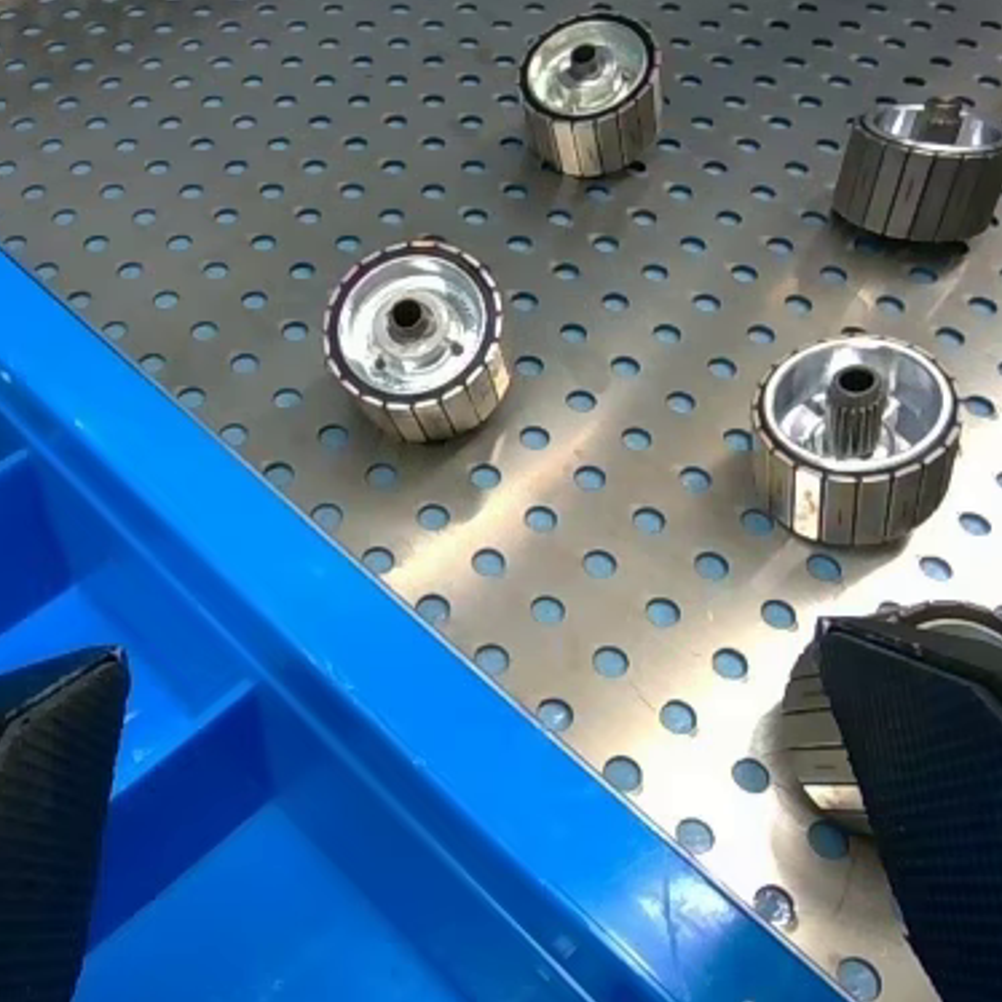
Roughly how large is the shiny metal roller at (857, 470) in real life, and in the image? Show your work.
Real span ≈ 4.2 cm
Opposite edges: (857, 336), (857, 545)
Span in the image = 545 − 336 = 209 px
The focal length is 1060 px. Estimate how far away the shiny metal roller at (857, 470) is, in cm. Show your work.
Depth = focal length × real span / span in the image = 1060 × 4.2 / 209 = 21.3 cm
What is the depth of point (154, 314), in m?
0.257
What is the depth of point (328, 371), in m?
0.244
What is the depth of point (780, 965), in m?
0.097
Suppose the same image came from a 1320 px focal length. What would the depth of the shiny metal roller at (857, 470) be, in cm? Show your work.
Depth = focal length × real span / span in the image = 1320 × 4.2 / 209 = 26.5 cm
